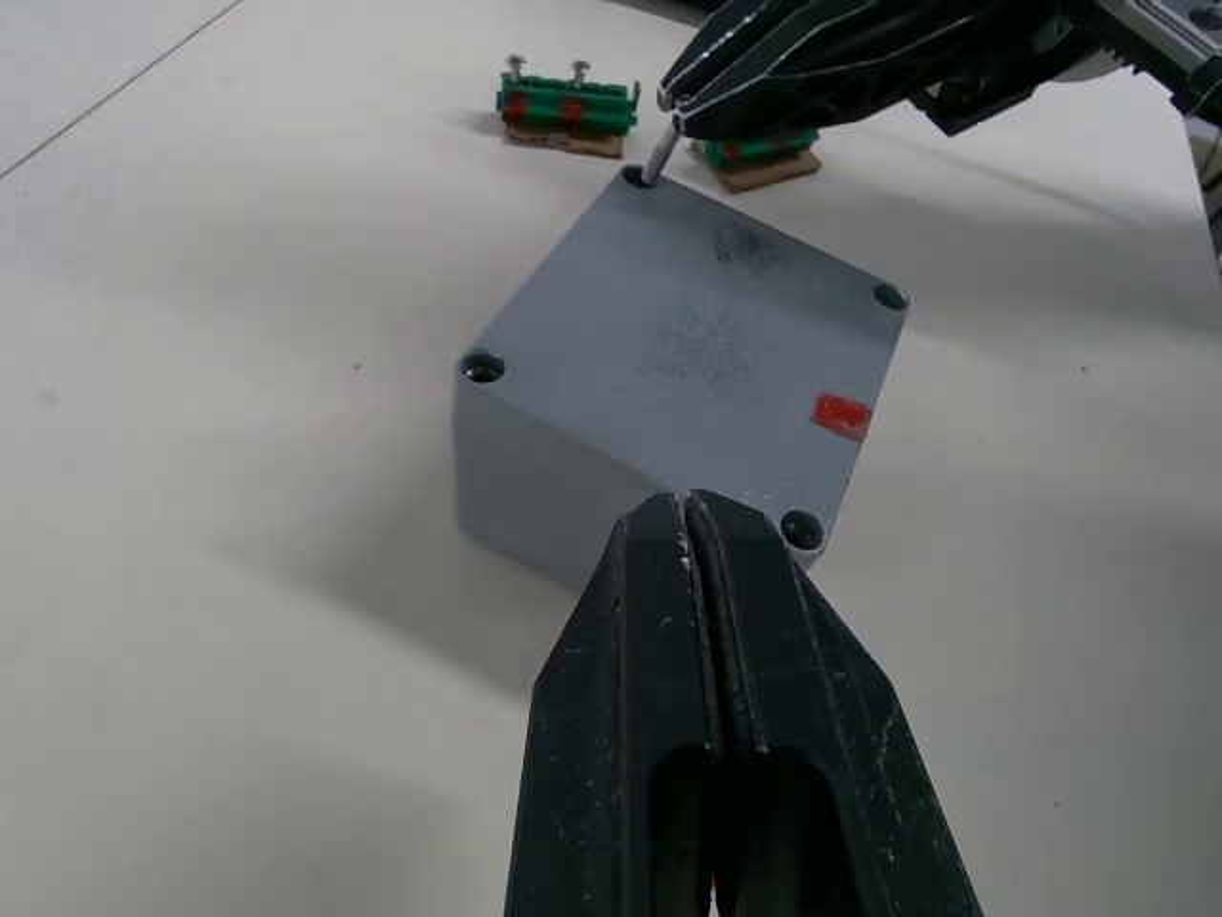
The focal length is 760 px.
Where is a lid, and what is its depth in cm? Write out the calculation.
Location: (707, 327)
Opposite edges: (534, 272), (865, 431)
Size in the image = √((865 − 534)² + (431 − 272)²) = 367 px
Real size ≈ 7.1 cm
Depth = focal length × real size / size in the image = 760 × 7.1 / 367 = 14.7 cm
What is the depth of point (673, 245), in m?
0.161
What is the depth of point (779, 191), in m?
0.277
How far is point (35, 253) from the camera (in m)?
0.201
